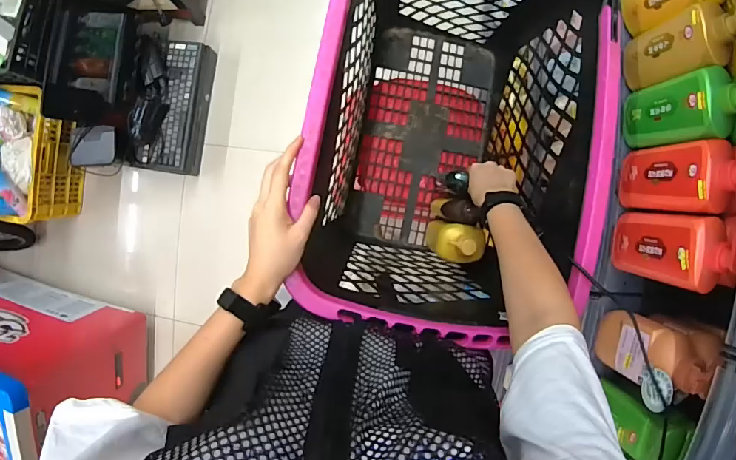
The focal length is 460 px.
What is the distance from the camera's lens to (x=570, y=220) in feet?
1.795

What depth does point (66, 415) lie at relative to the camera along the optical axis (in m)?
0.325

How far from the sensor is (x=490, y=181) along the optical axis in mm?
623

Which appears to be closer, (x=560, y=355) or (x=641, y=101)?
(x=560, y=355)

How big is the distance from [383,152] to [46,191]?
1.041m

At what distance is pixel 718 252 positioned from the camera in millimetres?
400

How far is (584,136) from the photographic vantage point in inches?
21.32

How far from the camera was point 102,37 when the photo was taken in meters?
1.873

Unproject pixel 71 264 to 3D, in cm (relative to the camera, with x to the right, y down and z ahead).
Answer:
(-106.9, 16.0, 140.0)

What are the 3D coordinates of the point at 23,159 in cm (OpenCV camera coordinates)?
(-99.3, -16.9, 102.6)

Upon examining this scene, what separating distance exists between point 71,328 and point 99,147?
1.709 ft

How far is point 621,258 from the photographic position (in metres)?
0.581

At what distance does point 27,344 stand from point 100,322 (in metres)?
0.288

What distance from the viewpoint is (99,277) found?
4.568ft

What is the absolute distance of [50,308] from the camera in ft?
3.627

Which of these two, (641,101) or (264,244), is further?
(641,101)

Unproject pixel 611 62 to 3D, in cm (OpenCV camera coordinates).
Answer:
(31.5, -20.1, 49.0)

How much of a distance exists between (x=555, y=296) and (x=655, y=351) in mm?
210

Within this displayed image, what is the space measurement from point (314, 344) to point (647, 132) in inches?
20.26

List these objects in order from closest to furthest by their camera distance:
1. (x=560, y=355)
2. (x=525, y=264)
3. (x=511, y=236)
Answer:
(x=560, y=355)
(x=525, y=264)
(x=511, y=236)

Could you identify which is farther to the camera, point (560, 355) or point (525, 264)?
point (525, 264)

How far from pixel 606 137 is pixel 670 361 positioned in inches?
11.45

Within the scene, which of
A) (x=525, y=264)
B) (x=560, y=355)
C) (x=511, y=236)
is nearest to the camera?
(x=560, y=355)
